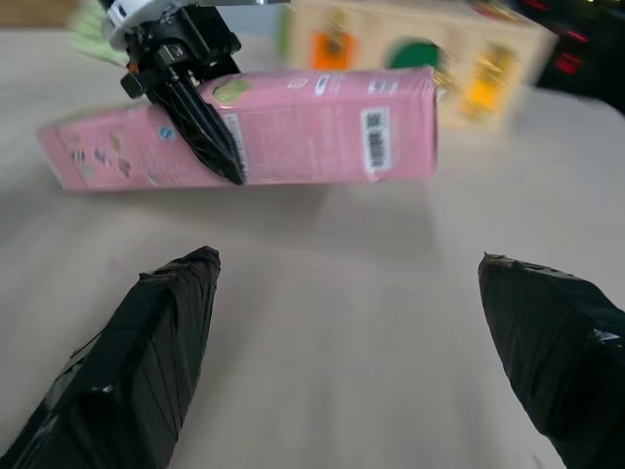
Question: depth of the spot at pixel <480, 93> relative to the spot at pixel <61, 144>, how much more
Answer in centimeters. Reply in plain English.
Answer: About 20.1 centimetres.

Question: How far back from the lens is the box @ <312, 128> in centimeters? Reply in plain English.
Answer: It's about 22.2 centimetres away.

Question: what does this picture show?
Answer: A wrist camera view of another black gripper holding a long pink box above a pale surface, with a colourful wooden item blurred behind it.

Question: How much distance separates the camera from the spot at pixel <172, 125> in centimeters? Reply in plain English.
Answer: Estimated at 24.0 centimetres.

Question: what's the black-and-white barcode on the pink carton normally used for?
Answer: It's scanned to identify the product, for example at a checkout.

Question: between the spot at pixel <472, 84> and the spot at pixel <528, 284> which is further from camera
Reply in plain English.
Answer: I'd go with the spot at pixel <472, 84>.

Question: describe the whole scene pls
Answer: A black robot gripper at the top left is holding a long pink carton over a pale surface. Behind it is a blurry light wooden object with orange, green and yellow parts. Two black-wrapped fingers of the camera's own gripper show at the lower left and right, with nothing between them.

